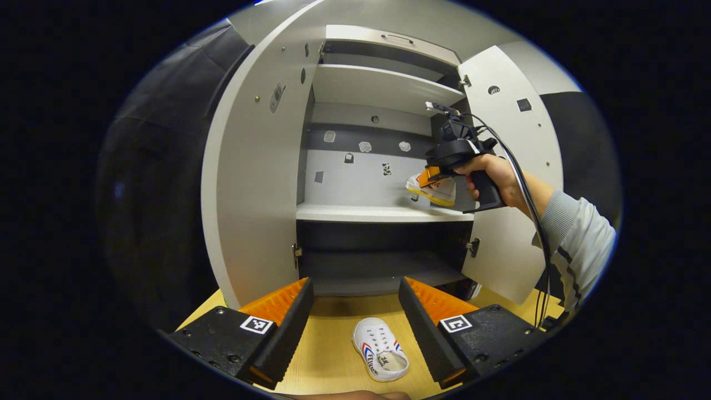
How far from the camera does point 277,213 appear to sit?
0.23m

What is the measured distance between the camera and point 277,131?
0.20 metres

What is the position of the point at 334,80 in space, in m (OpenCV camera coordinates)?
(-0.070, -0.455, 0.446)

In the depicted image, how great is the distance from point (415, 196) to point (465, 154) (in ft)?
1.56

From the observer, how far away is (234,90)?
0.08m

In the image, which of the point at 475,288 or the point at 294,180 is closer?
the point at 294,180

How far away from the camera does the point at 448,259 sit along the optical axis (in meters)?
0.53

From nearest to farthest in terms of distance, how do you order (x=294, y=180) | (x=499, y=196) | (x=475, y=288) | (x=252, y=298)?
(x=252, y=298) → (x=499, y=196) → (x=294, y=180) → (x=475, y=288)

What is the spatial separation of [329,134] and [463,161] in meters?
0.51

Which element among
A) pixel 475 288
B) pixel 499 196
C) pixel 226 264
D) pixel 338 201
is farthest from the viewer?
pixel 338 201

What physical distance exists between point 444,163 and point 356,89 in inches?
18.40

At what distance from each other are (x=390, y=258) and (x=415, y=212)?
8.52 inches

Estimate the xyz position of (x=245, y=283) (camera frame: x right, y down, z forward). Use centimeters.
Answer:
(-9.8, 8.1, 12.0)

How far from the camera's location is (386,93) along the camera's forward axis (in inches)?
20.50

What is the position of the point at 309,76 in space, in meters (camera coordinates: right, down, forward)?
(-0.105, -0.326, 0.297)

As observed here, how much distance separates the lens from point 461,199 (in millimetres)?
503

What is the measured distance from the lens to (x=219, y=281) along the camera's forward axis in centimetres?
9.5

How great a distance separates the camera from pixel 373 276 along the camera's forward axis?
1.430ft

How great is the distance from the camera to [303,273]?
423 mm

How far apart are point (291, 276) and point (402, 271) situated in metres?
0.32

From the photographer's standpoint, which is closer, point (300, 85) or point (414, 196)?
point (300, 85)

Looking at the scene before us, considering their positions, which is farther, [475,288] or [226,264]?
[475,288]

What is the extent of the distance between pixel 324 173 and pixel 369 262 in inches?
15.66
